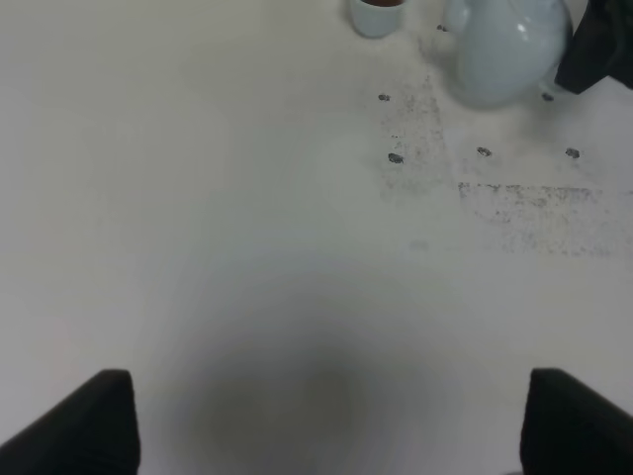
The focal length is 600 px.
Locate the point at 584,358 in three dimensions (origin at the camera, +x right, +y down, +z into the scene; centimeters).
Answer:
(16.3, 7.3, 37.7)

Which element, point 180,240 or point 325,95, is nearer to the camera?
point 180,240

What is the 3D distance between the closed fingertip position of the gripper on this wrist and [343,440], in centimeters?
22.4

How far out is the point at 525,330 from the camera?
383 millimetres

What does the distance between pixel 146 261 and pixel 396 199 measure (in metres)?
0.175

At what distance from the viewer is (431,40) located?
0.519 meters

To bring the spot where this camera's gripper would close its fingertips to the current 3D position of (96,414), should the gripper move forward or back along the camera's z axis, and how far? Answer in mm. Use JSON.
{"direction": "back", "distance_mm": 23}

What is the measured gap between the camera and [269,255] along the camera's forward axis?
0.389 meters

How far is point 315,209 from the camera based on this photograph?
413 mm

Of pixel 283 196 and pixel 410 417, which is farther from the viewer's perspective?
pixel 283 196

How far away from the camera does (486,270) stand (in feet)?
1.322

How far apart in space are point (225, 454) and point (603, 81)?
1.407 ft

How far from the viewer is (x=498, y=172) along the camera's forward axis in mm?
449

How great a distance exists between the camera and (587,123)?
0.486 meters

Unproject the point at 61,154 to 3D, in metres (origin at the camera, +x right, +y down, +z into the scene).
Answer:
(-0.175, -0.058, 0.408)

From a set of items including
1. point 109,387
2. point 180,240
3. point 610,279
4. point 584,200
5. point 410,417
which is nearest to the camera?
point 109,387

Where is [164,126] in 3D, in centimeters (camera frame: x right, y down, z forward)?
(-11.3, -8.3, 43.4)

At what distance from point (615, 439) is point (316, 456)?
0.835 ft

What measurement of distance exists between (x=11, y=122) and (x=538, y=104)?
15.66 inches

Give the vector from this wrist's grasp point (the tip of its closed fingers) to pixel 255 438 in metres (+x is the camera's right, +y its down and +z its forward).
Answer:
(-0.039, 0.077, 0.203)

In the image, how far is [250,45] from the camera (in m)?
0.491

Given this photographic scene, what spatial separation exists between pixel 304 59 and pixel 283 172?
11.8 cm

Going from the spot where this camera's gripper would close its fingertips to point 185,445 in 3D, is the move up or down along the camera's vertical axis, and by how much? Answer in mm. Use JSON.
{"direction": "down", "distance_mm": 78}

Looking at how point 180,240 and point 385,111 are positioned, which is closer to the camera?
point 180,240

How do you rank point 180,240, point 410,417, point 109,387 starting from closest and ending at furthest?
point 109,387 < point 410,417 < point 180,240

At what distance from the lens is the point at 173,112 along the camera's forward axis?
0.442 metres

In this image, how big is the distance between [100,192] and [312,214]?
0.459 ft
